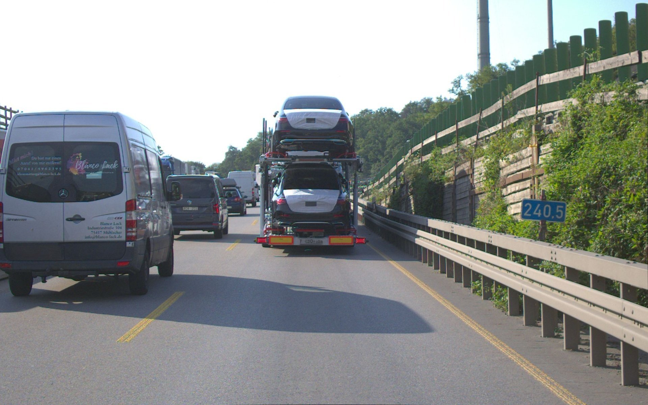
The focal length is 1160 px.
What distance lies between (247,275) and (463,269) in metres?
3.78

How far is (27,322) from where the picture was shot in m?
13.3

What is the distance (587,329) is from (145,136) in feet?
26.0

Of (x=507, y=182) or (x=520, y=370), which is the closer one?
(x=520, y=370)

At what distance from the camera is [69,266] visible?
15035mm

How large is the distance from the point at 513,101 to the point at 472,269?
4822 mm

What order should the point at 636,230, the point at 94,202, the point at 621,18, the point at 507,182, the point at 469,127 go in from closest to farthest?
the point at 636,230
the point at 94,202
the point at 621,18
the point at 507,182
the point at 469,127

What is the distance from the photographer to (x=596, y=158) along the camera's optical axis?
49.4 ft

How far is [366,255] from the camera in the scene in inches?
1027

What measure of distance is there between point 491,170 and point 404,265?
8.68 ft

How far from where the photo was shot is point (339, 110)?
2603 cm

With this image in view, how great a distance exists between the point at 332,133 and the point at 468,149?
122 inches

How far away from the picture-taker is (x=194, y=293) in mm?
16823

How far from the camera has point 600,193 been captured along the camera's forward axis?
14.3 meters

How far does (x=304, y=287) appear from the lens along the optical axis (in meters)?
18.0

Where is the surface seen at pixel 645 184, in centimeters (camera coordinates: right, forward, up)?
(373, 1334, 16)

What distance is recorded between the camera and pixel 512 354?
35.2ft

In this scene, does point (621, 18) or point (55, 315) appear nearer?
point (55, 315)

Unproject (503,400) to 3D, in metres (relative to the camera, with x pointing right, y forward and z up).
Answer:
(1.32, 8.38, -1.46)

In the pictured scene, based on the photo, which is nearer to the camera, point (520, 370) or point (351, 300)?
point (520, 370)

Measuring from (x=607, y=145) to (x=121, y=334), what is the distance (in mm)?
6691

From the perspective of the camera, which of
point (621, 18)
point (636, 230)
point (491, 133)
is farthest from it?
point (491, 133)

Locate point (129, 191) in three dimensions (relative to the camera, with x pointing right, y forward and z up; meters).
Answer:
(-2.52, 15.14, 0.10)
